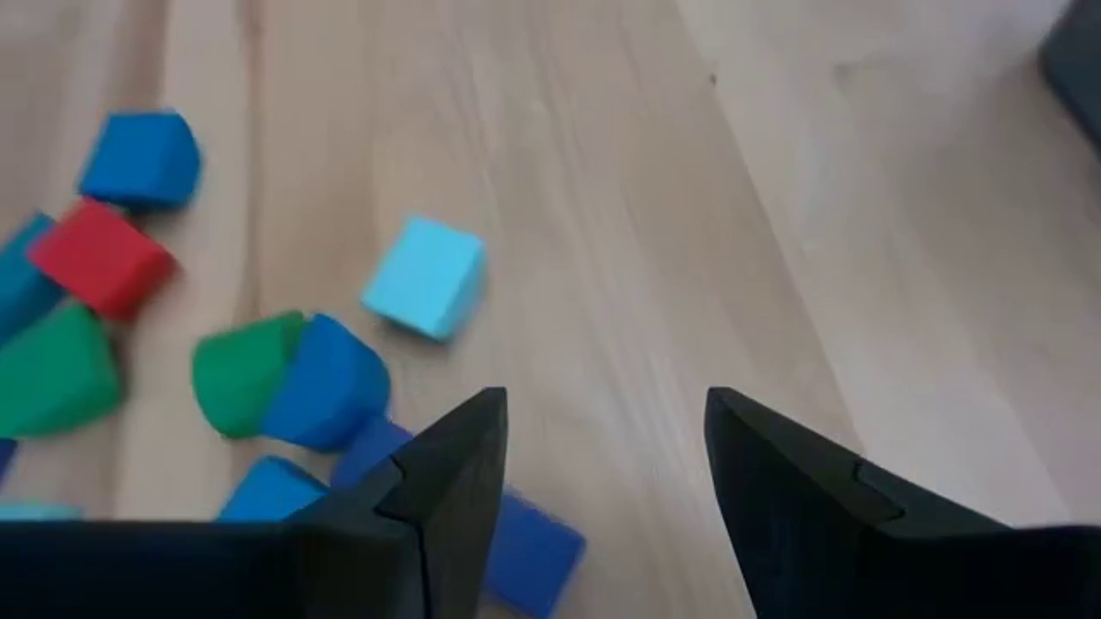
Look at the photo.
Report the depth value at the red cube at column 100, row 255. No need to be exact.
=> ~20 centimetres
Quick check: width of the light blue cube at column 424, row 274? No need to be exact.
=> ~3 centimetres
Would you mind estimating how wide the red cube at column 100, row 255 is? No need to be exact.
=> ~4 centimetres
